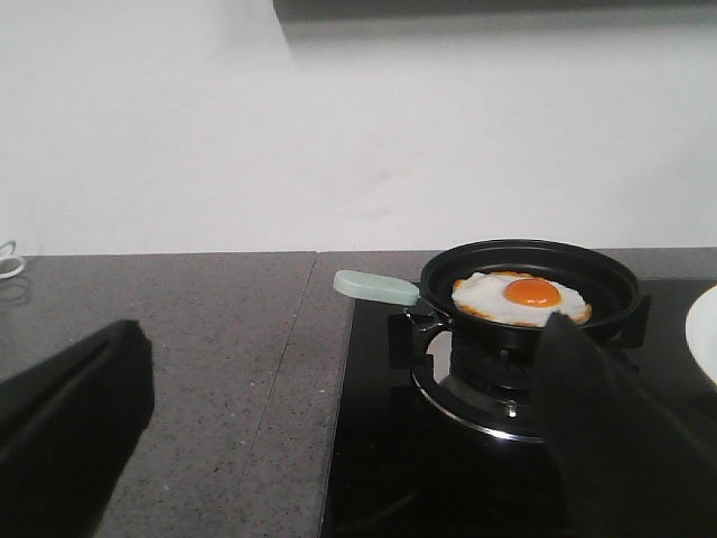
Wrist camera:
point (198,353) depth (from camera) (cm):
53
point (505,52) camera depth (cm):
63
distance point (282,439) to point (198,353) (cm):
16
